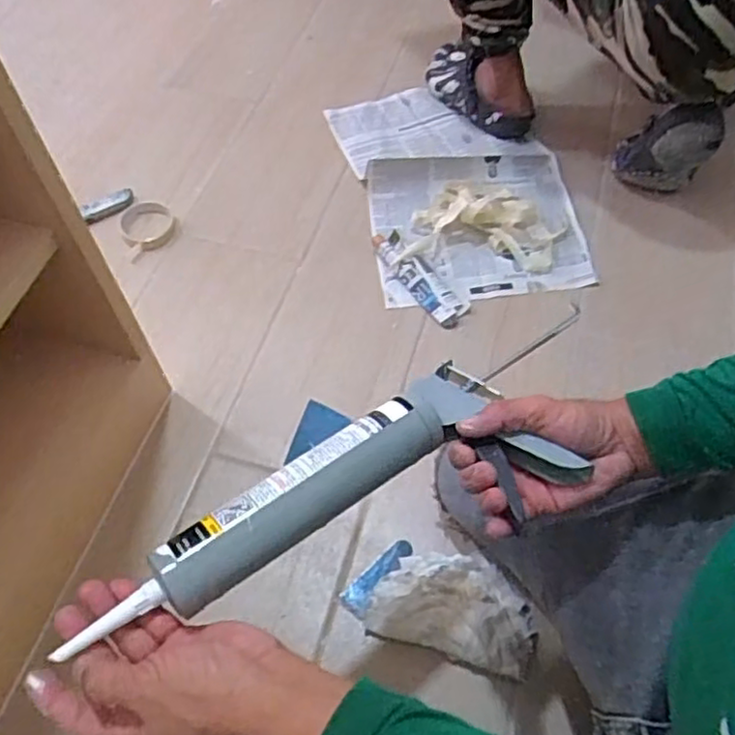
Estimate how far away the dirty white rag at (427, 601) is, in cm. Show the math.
Edge pixels: (347, 586), (535, 649)
Physical size ≈ 20.4 cm
Apparent size = √((535 - 347)² + (649 - 586)²) = 198 px
Focal length ≈ 680 px
Distance = focal length × physical size / apparent size = 680 × 20.4 / 198 = 70.1 cm
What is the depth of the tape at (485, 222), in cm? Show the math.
Edge pixels: (411, 220), (565, 232)
Physical size ≈ 22.3 cm
Apparent size = √((565 - 411)² + (232 - 220)²) = 154 px
Distance = focal length × physical size / apparent size = 680 × 22.3 / 154 = 98.5 cm
